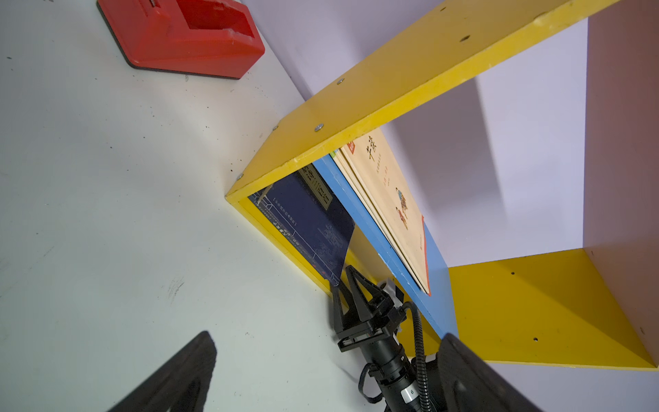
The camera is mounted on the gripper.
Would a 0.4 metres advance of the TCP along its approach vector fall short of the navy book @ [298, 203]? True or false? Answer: false
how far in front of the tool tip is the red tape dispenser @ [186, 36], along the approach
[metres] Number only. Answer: 0.219
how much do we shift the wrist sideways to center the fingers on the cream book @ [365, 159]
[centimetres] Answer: right: 4.5
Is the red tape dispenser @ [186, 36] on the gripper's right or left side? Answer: left
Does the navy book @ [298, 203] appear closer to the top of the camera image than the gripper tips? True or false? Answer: true
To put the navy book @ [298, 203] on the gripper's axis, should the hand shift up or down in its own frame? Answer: down
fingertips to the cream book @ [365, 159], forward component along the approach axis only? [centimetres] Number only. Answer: 20.5
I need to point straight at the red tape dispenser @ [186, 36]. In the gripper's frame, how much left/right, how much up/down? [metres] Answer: left: 0.141 and up: 0.130
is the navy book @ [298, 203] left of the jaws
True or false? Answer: true
